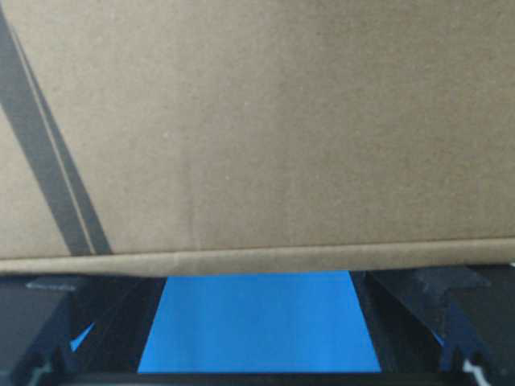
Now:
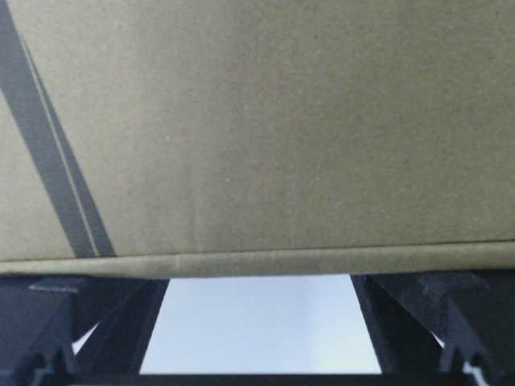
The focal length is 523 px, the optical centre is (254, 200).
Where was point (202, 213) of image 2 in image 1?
moved
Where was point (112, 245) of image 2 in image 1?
moved
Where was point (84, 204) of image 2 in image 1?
moved
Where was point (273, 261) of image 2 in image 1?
moved
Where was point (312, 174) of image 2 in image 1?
moved
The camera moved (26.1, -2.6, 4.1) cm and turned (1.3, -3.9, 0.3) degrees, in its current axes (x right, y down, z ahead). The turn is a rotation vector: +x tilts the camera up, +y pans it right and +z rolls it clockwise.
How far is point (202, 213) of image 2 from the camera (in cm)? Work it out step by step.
Same point in image 1: it moved, so can't triangulate
Depth ~ 9.4 cm
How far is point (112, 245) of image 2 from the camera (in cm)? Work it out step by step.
Same point in image 1: it moved, so can't triangulate
Depth ~ 9.8 cm
